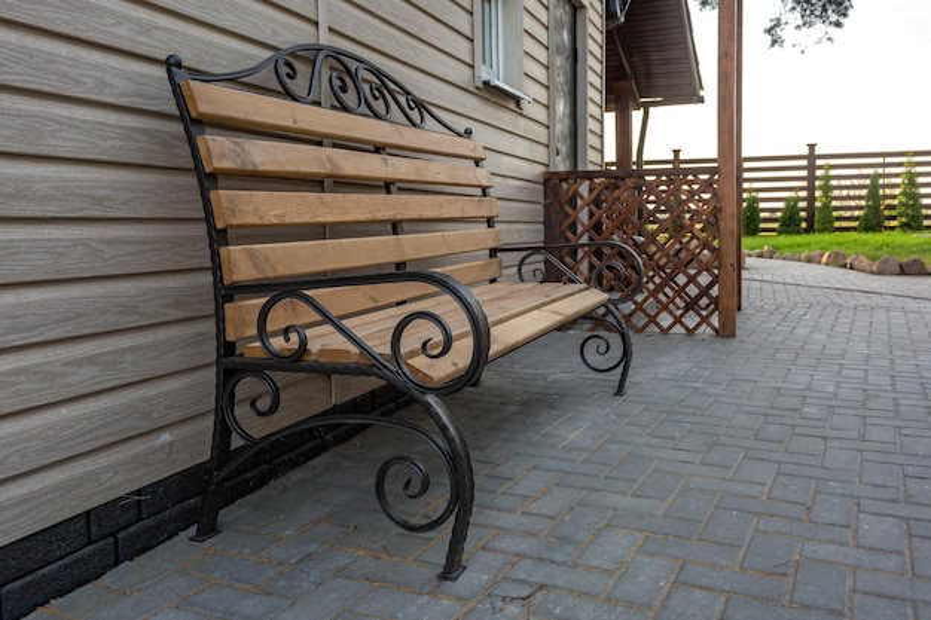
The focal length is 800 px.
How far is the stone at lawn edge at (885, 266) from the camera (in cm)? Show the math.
Opposite edges: (872, 267), (900, 267)
True size ≈ 36.6 cm
Apparent size = 900 − 872 = 28 px
Depth = focal length × true size / apparent size = 800 × 36.6 / 28 = 1045.7 cm
